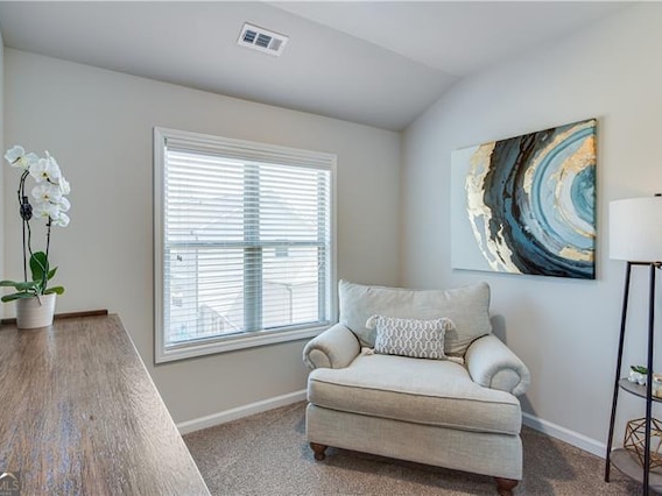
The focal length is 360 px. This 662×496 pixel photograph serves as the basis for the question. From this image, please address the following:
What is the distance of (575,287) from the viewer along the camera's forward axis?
2.29m

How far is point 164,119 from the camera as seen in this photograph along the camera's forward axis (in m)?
2.26

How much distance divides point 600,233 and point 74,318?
2.92 meters

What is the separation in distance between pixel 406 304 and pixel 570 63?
1832 mm

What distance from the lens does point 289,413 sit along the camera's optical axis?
266 cm

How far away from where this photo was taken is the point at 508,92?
8.51 feet

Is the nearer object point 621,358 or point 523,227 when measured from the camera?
point 621,358

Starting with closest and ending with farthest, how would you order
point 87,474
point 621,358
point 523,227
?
point 87,474 < point 621,358 < point 523,227

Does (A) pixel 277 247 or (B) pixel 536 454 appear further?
(A) pixel 277 247

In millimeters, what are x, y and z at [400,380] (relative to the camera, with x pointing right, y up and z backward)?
(372, -713, -1969)

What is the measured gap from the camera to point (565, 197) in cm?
228

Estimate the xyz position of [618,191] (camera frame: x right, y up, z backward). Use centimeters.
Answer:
(161, 32, -209)

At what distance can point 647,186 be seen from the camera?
199 cm

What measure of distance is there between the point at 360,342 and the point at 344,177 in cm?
137

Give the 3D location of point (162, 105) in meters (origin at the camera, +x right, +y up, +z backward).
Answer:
(-1.06, 0.90, -2.26)

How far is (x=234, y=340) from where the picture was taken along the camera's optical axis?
2.55 m

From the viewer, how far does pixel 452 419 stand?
5.99 feet

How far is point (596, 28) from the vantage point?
216 cm

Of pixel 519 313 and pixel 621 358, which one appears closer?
pixel 621 358

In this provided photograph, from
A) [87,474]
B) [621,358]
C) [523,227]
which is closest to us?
[87,474]

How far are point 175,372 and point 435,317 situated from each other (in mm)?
1760

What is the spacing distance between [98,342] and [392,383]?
139 cm

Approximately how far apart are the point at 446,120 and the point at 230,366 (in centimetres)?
255
